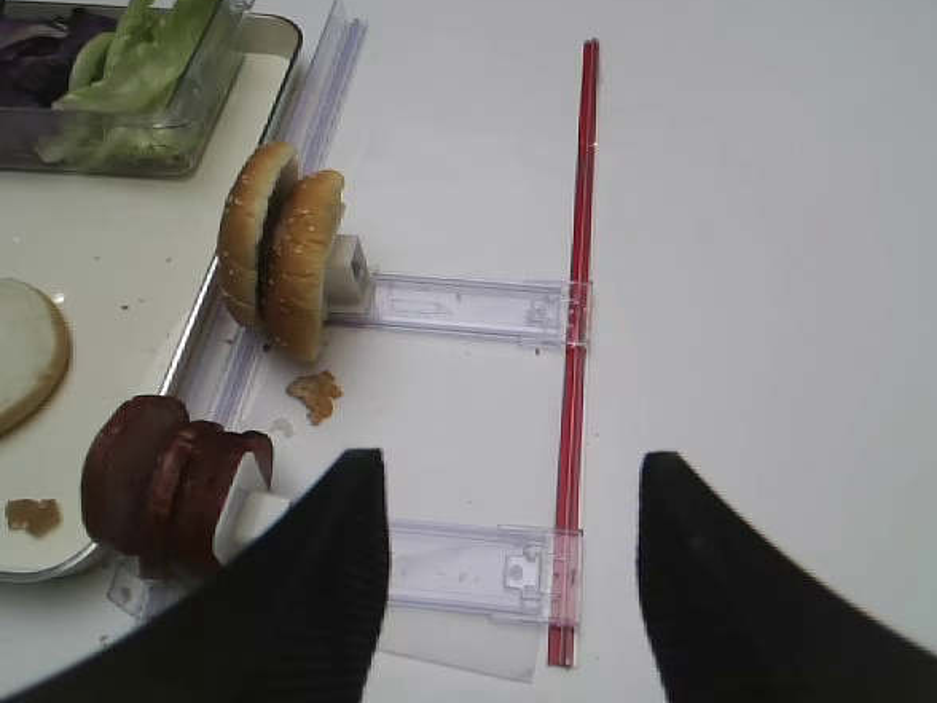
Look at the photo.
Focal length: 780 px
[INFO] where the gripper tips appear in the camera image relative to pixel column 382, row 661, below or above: Above
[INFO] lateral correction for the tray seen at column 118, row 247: Left
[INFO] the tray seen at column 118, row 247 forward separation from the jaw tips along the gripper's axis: 30 cm
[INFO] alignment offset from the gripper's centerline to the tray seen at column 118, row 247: 21 cm left, 6 cm down
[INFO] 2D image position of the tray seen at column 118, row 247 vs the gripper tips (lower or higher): Higher
